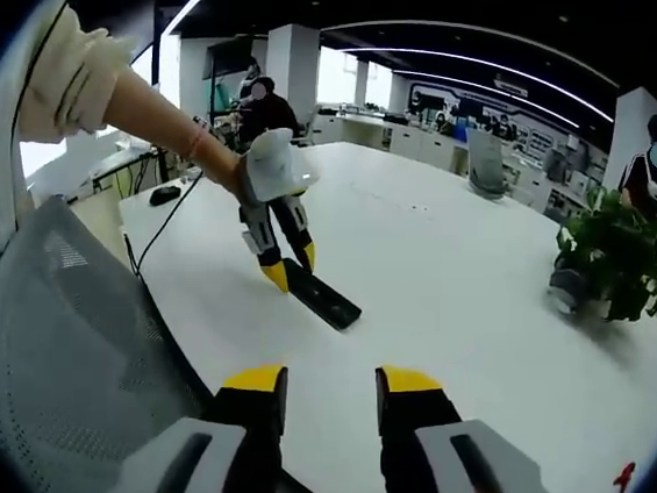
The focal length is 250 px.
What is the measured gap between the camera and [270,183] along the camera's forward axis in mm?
249

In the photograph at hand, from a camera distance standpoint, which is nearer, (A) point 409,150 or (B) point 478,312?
(B) point 478,312

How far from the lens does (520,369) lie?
0.231 meters

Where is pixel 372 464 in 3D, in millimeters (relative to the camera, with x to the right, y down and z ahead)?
(41, 202, 157)

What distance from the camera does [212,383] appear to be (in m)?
0.216

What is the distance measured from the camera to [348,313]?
0.992 ft

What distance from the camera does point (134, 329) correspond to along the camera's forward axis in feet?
0.758

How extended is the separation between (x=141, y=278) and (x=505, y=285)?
0.678 meters

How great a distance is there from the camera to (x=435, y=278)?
389 millimetres

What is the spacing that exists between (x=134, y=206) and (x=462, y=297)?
0.874m

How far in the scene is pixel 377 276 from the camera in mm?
389

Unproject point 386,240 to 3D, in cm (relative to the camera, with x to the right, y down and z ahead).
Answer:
(11.6, -1.3, 48.1)

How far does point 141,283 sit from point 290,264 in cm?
27.1

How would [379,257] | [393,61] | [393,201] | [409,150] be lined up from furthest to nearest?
1. [393,61]
2. [409,150]
3. [393,201]
4. [379,257]

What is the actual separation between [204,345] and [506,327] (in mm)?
437

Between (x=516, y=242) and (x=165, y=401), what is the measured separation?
79.7cm

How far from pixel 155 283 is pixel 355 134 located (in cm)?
341.6

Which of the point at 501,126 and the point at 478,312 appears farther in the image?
the point at 501,126

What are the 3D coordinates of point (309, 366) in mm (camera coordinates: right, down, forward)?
(-21, 134, 250)

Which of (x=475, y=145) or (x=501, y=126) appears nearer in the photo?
(x=475, y=145)

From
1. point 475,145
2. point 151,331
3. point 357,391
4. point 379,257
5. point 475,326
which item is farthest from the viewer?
point 475,145

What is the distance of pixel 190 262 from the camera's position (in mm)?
384

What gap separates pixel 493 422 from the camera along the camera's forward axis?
0.579ft
